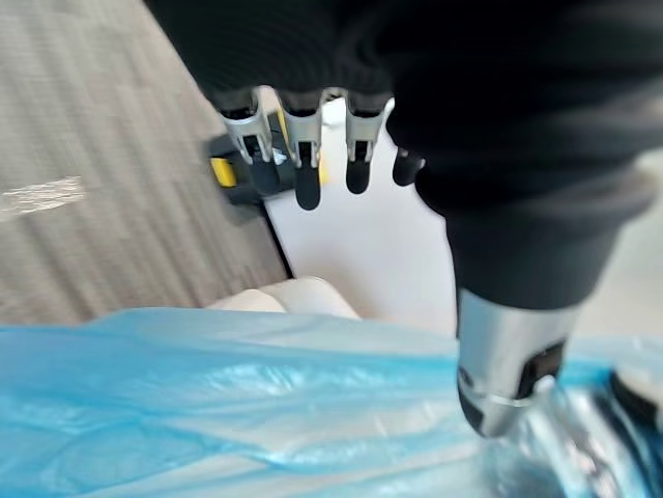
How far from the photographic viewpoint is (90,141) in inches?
32.83

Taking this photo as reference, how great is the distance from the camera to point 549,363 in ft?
0.19

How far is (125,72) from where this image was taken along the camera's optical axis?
97.6 centimetres

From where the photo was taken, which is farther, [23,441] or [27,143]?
[27,143]

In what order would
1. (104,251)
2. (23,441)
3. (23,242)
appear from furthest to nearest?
(104,251), (23,242), (23,441)

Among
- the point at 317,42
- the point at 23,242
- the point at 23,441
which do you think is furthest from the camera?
the point at 23,242

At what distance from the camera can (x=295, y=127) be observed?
0.501 feet

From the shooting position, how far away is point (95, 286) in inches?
30.33

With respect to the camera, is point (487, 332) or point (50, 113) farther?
point (50, 113)

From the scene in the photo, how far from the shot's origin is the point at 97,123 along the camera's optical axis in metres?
0.86

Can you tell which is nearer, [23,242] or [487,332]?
[487,332]

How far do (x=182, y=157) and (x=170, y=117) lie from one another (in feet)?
0.46

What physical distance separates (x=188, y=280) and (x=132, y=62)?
2.372ft

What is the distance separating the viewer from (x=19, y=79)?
70.4cm

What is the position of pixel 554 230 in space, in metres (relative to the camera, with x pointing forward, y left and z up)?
(0.044, -0.030, 0.004)

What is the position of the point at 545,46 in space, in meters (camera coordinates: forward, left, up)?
(0.036, -0.023, 0.024)

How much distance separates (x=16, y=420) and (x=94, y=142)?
2.955ft

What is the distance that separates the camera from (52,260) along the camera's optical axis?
0.70m

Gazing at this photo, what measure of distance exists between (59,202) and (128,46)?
0.62 m

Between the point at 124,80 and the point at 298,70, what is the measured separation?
123.1 centimetres

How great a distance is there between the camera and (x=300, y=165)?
0.577 ft

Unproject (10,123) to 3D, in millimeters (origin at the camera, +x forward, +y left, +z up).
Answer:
(671, 724, 293)

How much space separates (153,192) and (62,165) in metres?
0.23
